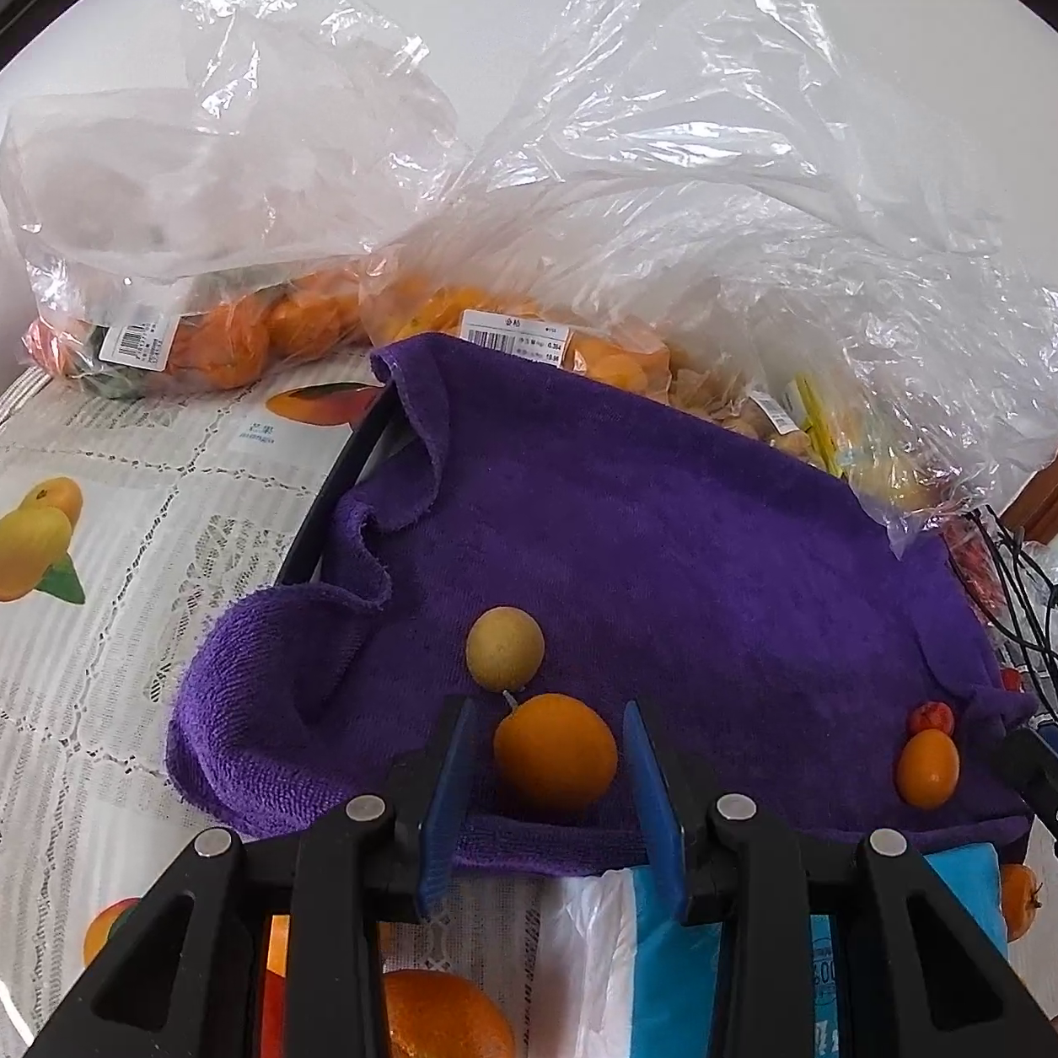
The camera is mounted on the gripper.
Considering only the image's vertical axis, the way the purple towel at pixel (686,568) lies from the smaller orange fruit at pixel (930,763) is up.
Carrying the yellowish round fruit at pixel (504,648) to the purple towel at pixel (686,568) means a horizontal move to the right in the frame.
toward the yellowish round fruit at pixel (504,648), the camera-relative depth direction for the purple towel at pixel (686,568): closer
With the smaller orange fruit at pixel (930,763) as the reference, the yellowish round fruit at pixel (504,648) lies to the left in the picture.
